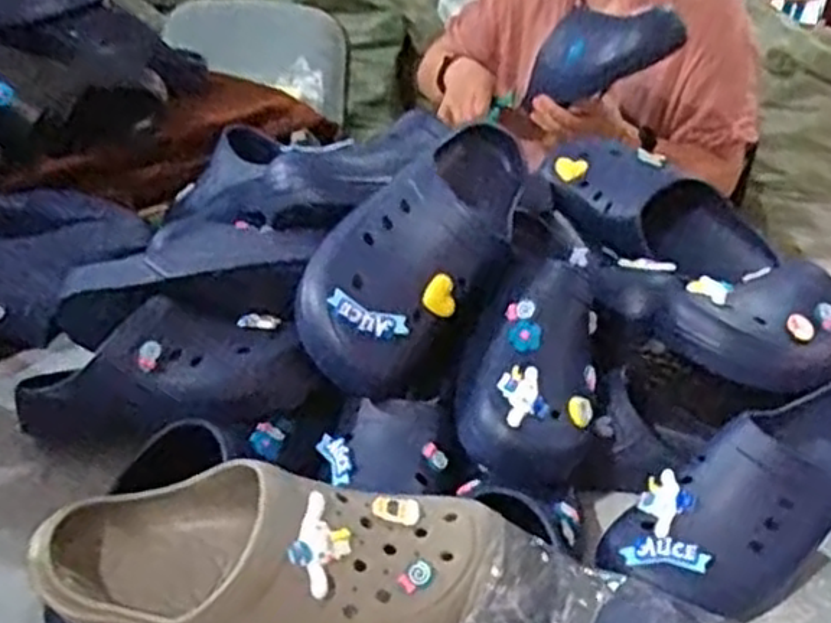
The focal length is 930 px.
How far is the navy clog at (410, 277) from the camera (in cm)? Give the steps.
Edges: (511, 135), (322, 376)
Physical size ~ 26.1 cm
Apparent size = sqrt((511 - 322)**2 + (376 - 135)**2) = 306 px
Depth = focal length * physical size / apparent size = 930 * 26.1 / 306 = 79.3 cm
